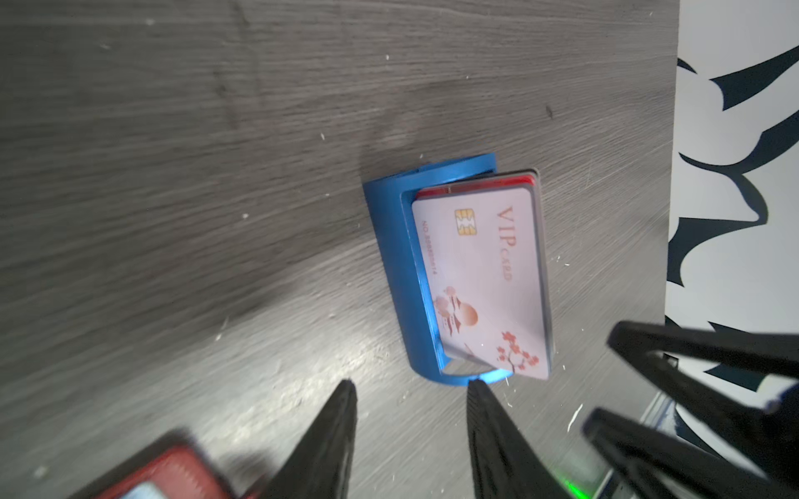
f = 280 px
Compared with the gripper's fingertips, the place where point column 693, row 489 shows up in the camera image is lower.
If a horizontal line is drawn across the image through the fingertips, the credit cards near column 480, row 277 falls above it.
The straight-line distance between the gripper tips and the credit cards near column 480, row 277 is 2.4 inches.
